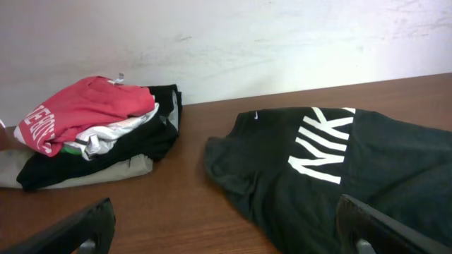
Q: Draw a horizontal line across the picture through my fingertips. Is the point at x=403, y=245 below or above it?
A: Below
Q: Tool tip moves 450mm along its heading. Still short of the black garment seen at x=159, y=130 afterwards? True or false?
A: False
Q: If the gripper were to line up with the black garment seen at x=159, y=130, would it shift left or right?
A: left
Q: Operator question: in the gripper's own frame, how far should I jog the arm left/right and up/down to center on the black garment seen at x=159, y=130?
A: Left by 123mm, down by 115mm
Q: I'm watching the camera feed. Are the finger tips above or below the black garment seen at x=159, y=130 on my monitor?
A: Below
